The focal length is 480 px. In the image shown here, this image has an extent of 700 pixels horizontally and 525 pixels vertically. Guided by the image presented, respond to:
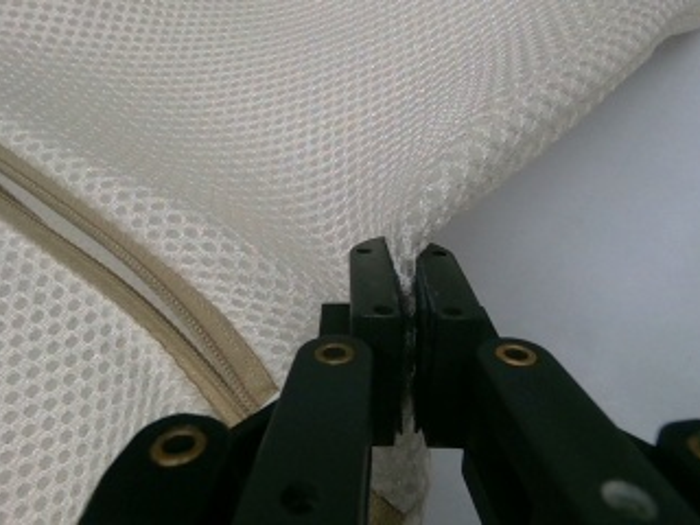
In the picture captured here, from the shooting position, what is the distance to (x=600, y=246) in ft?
0.490

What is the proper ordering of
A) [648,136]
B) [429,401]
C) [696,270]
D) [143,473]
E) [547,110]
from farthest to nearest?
[648,136]
[696,270]
[547,110]
[429,401]
[143,473]

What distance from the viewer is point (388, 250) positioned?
102mm

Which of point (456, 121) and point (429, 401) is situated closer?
point (429, 401)

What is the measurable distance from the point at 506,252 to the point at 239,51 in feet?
0.437

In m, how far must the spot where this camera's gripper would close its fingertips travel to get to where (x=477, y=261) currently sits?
0.050

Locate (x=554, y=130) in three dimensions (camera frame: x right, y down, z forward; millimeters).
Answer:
(54, -35, 125)

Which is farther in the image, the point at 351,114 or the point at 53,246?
the point at 351,114

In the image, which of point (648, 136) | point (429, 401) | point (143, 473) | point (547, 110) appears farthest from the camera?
point (648, 136)

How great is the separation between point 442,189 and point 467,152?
11 millimetres

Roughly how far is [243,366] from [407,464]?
0.038 m

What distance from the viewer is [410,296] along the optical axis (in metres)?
0.095

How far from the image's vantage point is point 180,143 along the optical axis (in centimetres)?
17.0

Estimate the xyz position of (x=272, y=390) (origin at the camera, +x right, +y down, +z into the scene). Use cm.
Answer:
(-1.5, 2.6, 9.5)

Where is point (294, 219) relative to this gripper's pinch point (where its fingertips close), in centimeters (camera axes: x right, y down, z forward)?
(-2.7, -2.1, 3.1)

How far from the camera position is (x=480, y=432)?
70 mm

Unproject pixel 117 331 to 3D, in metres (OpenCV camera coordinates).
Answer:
(-0.057, 0.017, 0.117)

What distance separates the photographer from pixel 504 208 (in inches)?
6.24

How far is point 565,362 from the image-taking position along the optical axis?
5.24 inches

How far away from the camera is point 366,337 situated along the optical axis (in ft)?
0.258

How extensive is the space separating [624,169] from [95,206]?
0.169 m

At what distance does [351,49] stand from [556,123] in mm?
93

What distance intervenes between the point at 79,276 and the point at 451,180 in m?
0.101

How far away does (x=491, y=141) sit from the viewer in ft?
0.367

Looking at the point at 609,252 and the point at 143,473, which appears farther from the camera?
the point at 609,252

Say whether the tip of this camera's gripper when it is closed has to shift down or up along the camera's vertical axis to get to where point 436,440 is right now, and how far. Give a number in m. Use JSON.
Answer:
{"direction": "down", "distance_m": 0.021}

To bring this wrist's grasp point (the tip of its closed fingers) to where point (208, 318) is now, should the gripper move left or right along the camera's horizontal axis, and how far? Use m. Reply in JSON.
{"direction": "left", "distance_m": 0.042}
